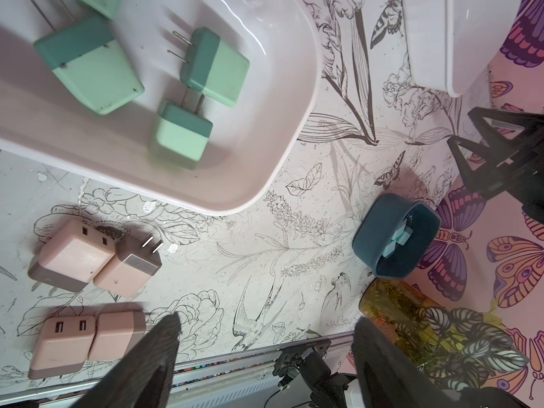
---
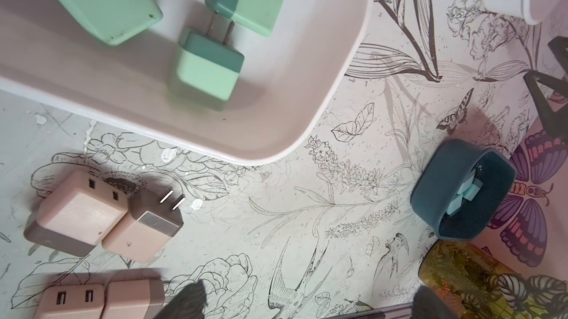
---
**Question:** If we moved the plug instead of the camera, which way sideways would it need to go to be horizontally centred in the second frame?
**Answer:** right

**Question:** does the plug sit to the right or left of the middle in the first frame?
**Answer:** left

